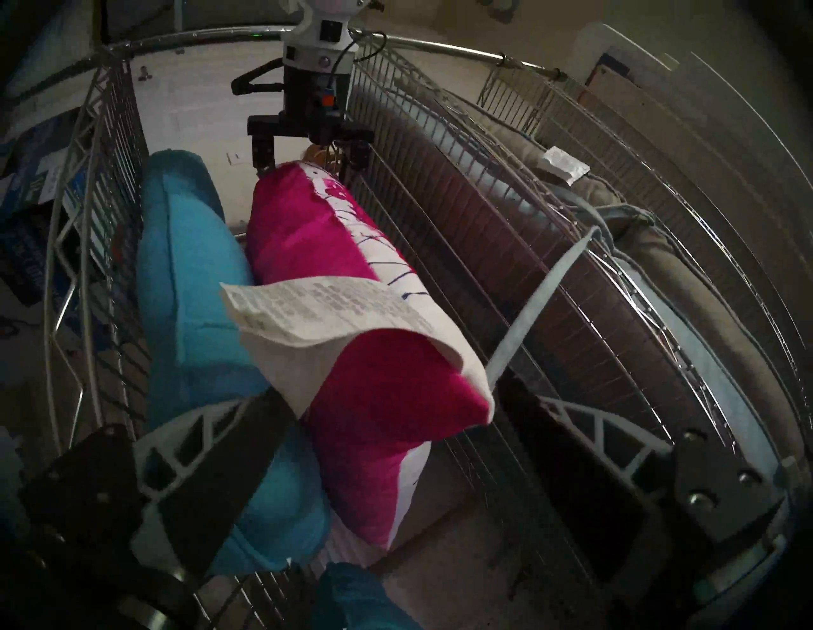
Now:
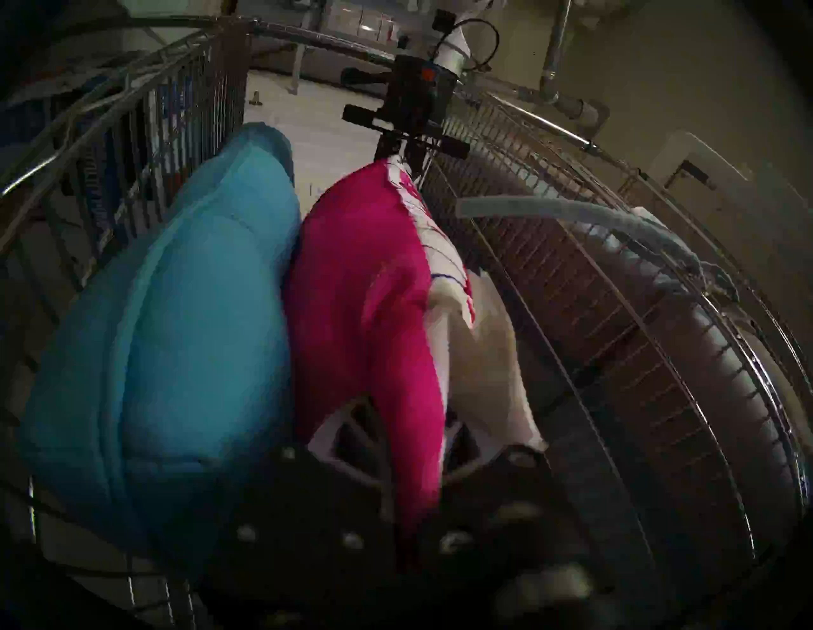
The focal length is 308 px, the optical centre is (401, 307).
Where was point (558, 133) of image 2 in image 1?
[470, 56]
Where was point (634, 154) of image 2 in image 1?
[554, 34]
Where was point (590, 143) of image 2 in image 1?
[503, 56]
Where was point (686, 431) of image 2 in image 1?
[602, 359]
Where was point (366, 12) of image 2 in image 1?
out of view
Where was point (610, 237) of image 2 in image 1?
[522, 202]
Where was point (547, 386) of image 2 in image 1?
[492, 328]
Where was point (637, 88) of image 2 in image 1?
out of view
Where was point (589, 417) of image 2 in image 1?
[526, 350]
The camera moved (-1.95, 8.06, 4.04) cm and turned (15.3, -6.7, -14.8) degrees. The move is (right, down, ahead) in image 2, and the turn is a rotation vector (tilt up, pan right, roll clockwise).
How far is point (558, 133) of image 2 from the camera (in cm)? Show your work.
Match in image 1: (470, 56)
Lens distortion: too large to triangulate
Estimated depth ~ 60.4 cm
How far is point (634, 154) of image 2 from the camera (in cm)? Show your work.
Match in image 1: (554, 34)
Lens distortion: too large to triangulate
Estimated depth ~ 183.8 cm
